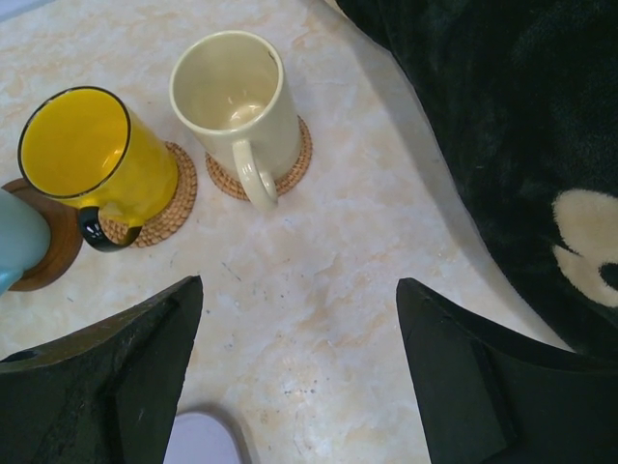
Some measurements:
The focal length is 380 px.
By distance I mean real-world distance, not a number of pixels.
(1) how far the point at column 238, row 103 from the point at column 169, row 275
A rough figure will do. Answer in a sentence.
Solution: The estimated distance from the point at column 169, row 275 to the point at column 238, row 103 is 16 cm.
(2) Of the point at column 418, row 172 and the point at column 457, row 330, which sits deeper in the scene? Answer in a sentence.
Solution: When the point at column 418, row 172 and the point at column 457, row 330 are compared by camera distance, the farther is the point at column 418, row 172.
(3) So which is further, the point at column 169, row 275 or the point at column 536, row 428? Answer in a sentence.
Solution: In this photo, of the point at column 169, row 275 and the point at column 536, row 428, the more distant one is the point at column 169, row 275.
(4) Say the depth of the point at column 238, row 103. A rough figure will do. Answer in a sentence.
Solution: The photo places the point at column 238, row 103 at a depth of 33 cm.
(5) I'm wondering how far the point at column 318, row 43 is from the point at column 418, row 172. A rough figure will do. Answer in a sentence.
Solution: The Euclidean distance from the point at column 418, row 172 to the point at column 318, row 43 measures 17 cm.
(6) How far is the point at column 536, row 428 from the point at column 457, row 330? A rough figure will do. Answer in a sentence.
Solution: The vector from the point at column 536, row 428 to the point at column 457, row 330 has a length of 3 cm.
